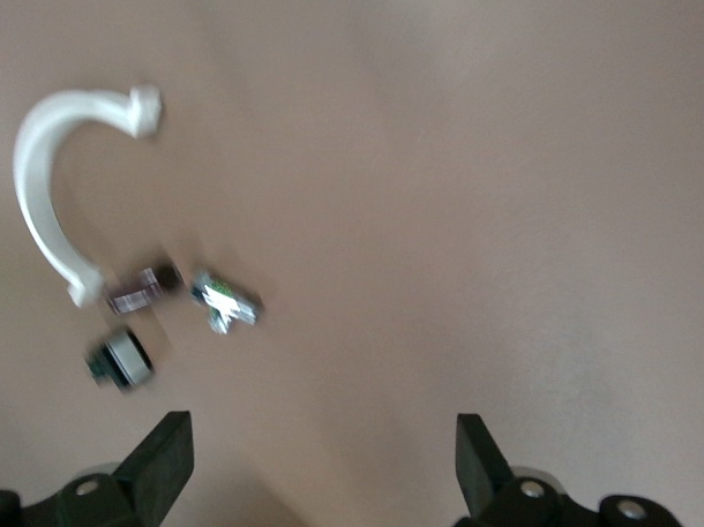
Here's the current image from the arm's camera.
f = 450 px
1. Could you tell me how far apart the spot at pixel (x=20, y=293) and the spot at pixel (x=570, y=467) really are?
53.9 cm
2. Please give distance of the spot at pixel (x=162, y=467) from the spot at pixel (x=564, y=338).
29.7 cm
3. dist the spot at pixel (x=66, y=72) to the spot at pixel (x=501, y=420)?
45.4 cm
